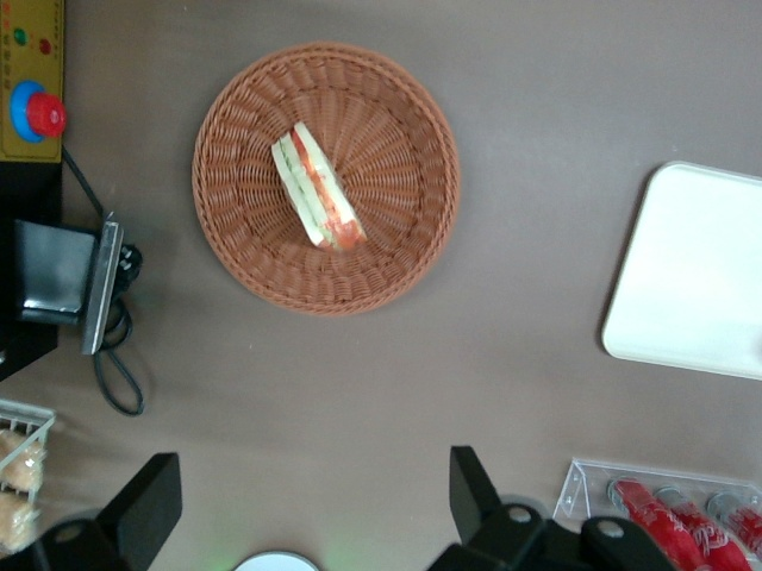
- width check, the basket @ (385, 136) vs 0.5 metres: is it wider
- No.
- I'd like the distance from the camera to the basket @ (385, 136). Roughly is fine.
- 0.54 metres.
